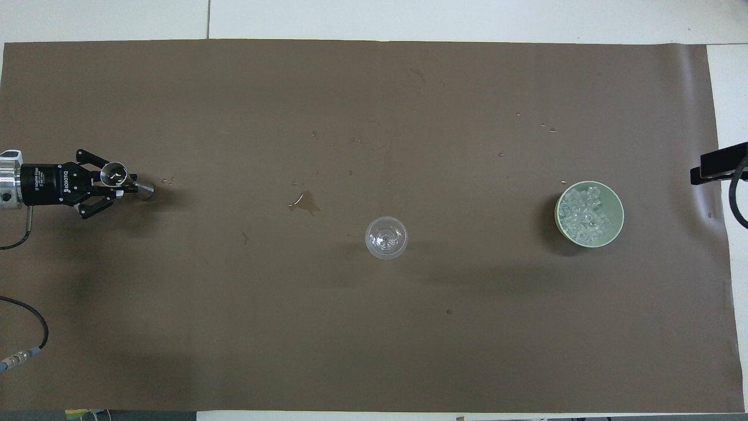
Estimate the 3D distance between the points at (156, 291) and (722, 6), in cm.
140.8
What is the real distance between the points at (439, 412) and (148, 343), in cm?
60.9
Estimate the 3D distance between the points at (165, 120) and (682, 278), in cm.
116.0
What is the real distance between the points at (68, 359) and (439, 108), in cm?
93.4
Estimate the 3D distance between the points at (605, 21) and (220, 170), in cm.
92.8
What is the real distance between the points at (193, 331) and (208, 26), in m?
0.67
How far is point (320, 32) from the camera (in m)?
0.90
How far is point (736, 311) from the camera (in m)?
0.83
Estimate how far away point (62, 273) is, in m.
0.84
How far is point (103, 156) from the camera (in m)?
0.87
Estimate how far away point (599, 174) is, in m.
0.86
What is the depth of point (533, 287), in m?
0.84
